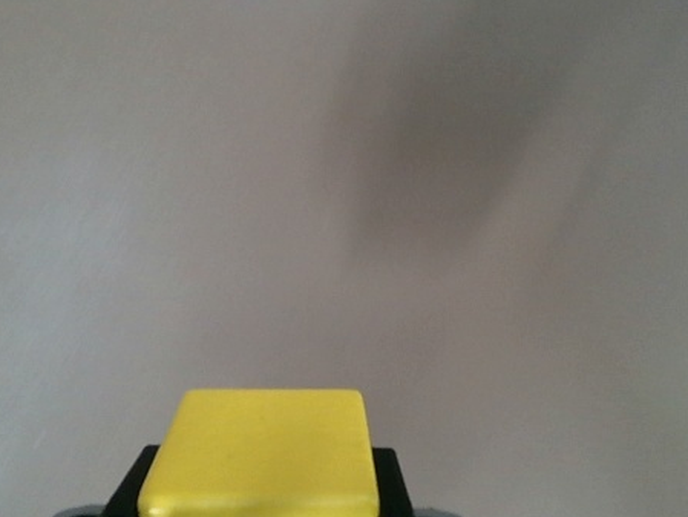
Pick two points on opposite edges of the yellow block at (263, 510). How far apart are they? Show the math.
Actual size: about 5.1 cm
Edge pixels: (138, 510), (377, 510)
Size in the image = 377 - 138 = 239 px
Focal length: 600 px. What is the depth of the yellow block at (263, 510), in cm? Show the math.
Depth = focal length * actual size / size in the image = 600 * 5.1 / 239 = 12.8 cm
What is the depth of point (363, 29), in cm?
26.6
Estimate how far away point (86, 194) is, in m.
0.284
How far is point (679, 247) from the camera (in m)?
0.309
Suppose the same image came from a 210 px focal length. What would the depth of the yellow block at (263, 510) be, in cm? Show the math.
Depth = focal length * actual size / size in the image = 210 * 5.1 / 239 = 4.5 cm
